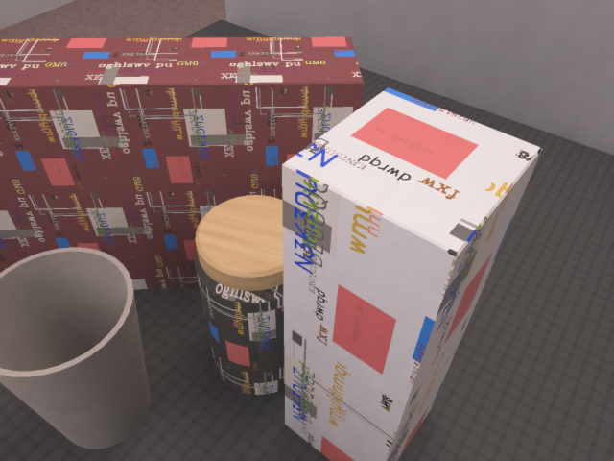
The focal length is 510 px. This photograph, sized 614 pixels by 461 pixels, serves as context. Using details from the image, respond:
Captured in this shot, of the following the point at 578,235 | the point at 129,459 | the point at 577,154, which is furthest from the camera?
the point at 577,154

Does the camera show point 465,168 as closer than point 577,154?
Yes

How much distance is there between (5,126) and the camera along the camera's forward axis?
297 mm

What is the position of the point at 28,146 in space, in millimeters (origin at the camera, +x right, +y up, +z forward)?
(-168, 51, 308)

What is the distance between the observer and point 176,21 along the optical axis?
281.3cm

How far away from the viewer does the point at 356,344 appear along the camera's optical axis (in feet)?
0.723

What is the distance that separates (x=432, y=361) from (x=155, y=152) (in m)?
0.204

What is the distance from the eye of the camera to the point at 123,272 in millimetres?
278

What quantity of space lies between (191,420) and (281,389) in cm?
6.2

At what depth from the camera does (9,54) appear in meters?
0.305

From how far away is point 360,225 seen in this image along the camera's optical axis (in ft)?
0.574

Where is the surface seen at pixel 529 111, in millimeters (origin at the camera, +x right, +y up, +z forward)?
(264, 141, 607)

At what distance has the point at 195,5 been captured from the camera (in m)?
2.978

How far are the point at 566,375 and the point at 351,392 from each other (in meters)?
0.202

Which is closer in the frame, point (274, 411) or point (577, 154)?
point (274, 411)

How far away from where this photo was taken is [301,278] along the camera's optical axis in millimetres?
219

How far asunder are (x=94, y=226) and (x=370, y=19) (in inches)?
18.30

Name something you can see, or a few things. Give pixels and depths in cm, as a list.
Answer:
- cup [63, 327]: 31.8 cm
